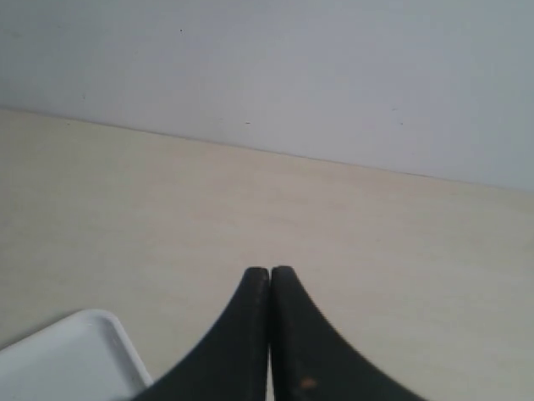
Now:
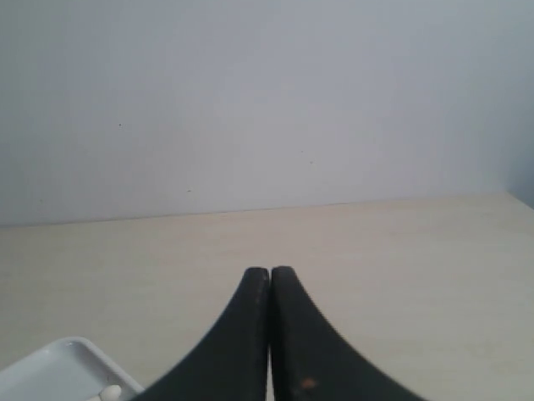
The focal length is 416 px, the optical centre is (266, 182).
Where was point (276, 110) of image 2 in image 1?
[376, 57]
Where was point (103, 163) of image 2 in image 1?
[157, 75]
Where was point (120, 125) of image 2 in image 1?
[181, 37]
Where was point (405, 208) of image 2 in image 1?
[494, 204]
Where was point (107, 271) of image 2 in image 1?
[149, 217]
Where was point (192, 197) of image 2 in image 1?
[250, 133]
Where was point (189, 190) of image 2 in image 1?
[248, 124]
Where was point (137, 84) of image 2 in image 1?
out of view
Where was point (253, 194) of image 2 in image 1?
[319, 144]
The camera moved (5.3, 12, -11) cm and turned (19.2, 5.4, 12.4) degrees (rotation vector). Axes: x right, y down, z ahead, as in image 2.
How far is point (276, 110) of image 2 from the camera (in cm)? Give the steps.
Same point in image 1: (376, 57)
Lens distortion: small
With the camera's turn undone = (376, 57) rotated by (-19.2, -5.4, -12.4) degrees = (318, 185)
Disparity in y = 185 - 110 = 75 px
Pixels from centre = 185 - 182 = 3 px
Depth = (focal length × move down - pixels from centre × move ahead) / disparity = (416 × 12 - 3 × (-11)) / 75 = (4992 - (-33)) / 75 = 5025 / 75 = 67.0 cm
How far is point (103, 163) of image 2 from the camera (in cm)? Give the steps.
Same point in image 1: (157, 75)
Lens distortion: small
With the camera's turn undone = (157, 75) rotated by (-19.2, -5.4, -12.4) degrees = (111, 245)
Disparity in y = 245 - 163 = 82 px
Pixels from centre = 245 - 182 = 63 px
Depth = (focal length × move down - pixels from centre × move ahead) / disparity = (416 × 12 - 63 × (-11)) / 82 = (4992 - (-693)) / 82 = 5685 / 82 = 69.3 cm
